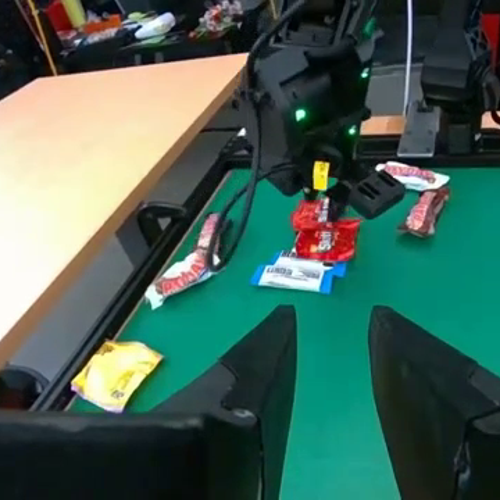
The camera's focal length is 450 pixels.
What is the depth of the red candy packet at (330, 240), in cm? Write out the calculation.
Real size ≈ 7.1 cm
Edges: (296, 240), (354, 240)
Size in pixels = 354 - 296 = 58 px
Distance from the camera = focal length * real size / size in pixels = 450 * 7.1 / 58 = 55.1 cm
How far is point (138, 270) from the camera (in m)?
0.57
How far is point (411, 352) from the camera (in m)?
0.08
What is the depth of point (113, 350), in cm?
47.4
